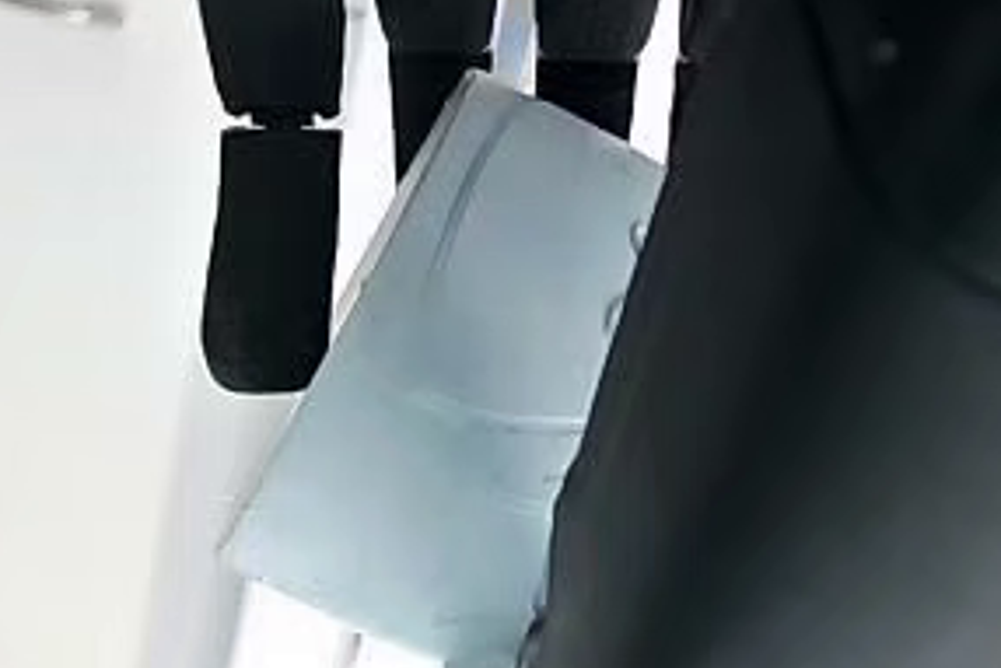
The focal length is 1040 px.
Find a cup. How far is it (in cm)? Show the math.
Pixel: (449, 365)
Opposite edges: (353, 627), (595, 130)
Apparent size = sqrt((595 - 353)^2 + (627 - 130)^2) = 553 px
Actual size: about 6.0 cm
Distance from the camera = focal length * actual size / apparent size = 1040 * 6.0 / 553 = 11.3 cm
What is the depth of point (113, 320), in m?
0.514
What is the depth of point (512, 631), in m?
0.107
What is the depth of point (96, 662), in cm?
55.2
